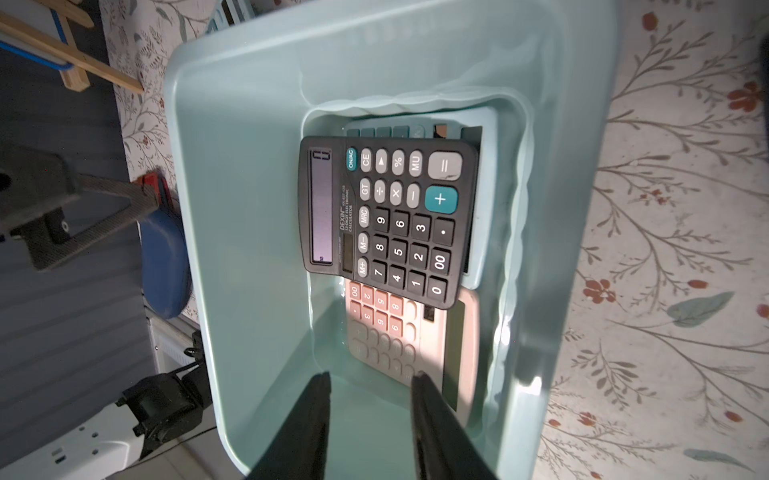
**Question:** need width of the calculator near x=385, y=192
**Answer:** 14.7 cm.

